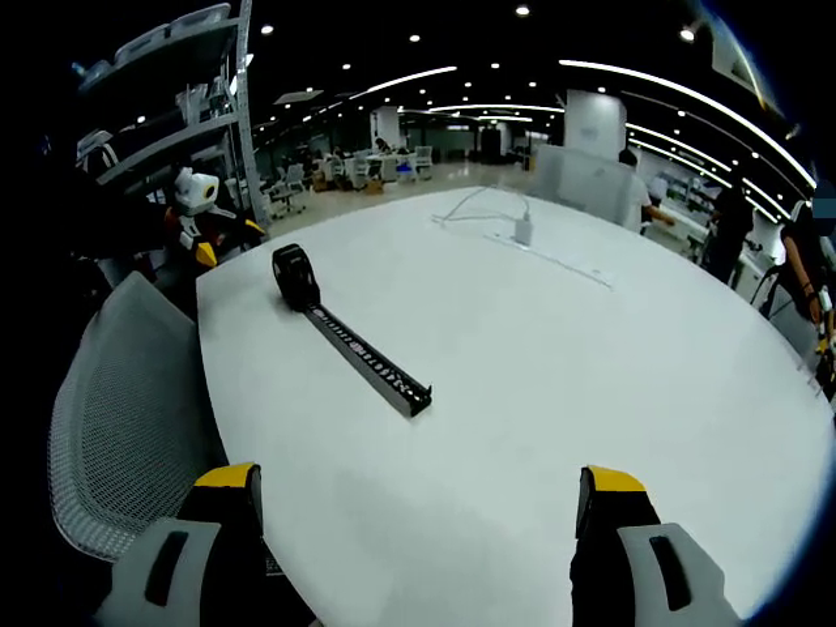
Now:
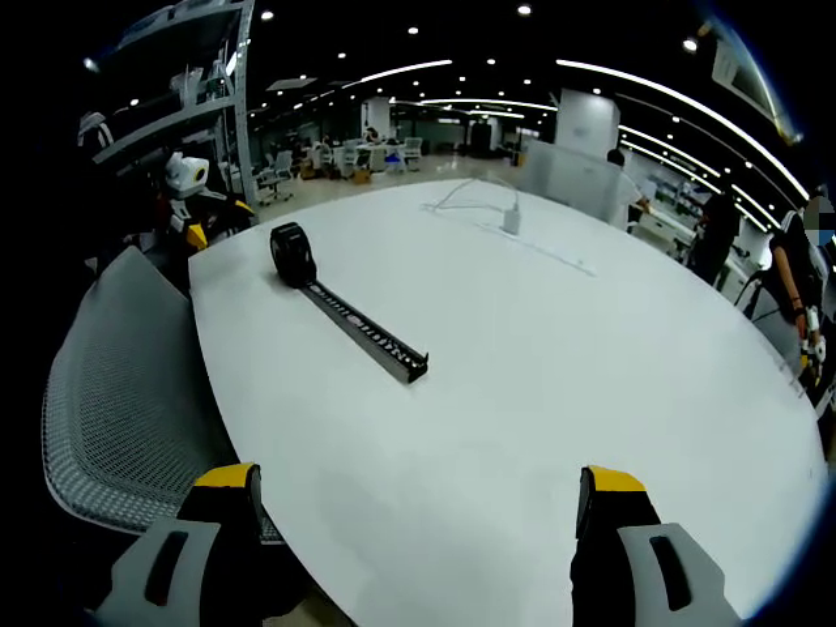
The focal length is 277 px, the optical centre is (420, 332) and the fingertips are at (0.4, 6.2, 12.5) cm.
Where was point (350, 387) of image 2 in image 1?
[351, 420]
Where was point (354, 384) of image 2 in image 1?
[356, 418]
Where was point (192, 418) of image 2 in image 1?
[196, 451]
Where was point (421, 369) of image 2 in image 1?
[425, 402]
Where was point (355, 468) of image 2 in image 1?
[356, 505]
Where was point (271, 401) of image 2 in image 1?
[272, 433]
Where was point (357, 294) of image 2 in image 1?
[360, 318]
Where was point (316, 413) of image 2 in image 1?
[317, 447]
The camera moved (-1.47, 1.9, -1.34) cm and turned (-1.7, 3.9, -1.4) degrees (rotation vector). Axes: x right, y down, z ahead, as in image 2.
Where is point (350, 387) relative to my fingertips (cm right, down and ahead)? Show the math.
Same point in image 1: (351, 420)
Lens distortion: too large to triangulate
Estimated depth ≈ 23.7 cm
Right of the camera ≈ -6.2 cm
Down from the camera ≈ 4.9 cm
Offset = (right, down, depth) − fingertips = (-6.2, 4.9, 23.7) − (0.4, 6.2, 12.5) = (-6.6, -1.3, 11.2) cm
Between the fingers? no
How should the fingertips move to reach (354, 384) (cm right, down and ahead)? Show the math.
Same point in image 1: (356, 418)
Lens distortion: too large to triangulate
Estimated depth ≈ 24.0 cm
Right of the camera ≈ -5.9 cm
Down from the camera ≈ 4.7 cm
Offset = (right, down, depth) − fingertips = (-5.9, 4.7, 24.0) − (0.4, 6.2, 12.5) = (-6.3, -1.5, 11.5) cm
Between the fingers? no
